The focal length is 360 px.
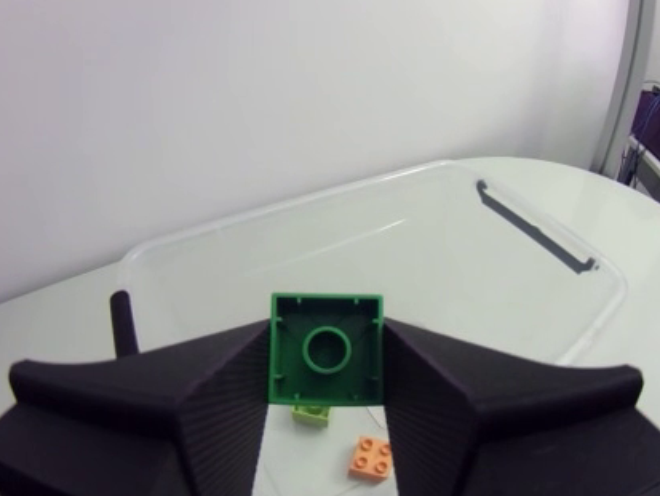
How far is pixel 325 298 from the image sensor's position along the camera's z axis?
9.9 cm

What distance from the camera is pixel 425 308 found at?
37.7 cm

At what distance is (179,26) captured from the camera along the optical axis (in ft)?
1.097

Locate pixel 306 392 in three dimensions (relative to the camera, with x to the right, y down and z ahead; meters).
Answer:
(-0.007, 0.042, 0.099)

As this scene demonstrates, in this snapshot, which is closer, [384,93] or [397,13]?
[397,13]

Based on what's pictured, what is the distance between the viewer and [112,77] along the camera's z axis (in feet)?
1.074

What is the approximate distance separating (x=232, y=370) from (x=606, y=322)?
19.7cm

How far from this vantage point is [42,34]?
0.246m

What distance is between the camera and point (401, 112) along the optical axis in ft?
1.930

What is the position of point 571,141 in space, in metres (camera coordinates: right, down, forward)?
(0.833, -0.354, 1.008)

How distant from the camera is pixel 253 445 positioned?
0.079 metres

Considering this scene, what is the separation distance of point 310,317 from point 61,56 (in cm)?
40.8

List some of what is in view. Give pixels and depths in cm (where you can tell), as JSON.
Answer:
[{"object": "orange brick", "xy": [373, 456], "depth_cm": 24.8}, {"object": "container", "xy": [532, 228], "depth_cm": 24.7}, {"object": "light green brick", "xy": [310, 413]}, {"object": "dark green brick", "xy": [326, 349], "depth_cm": 10.1}]

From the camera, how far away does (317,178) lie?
1.885 feet

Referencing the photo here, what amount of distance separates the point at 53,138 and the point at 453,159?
2.375 ft

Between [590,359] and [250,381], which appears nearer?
[250,381]

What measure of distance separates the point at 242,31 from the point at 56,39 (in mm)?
228

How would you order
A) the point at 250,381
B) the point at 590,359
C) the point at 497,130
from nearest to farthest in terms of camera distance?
the point at 250,381, the point at 590,359, the point at 497,130
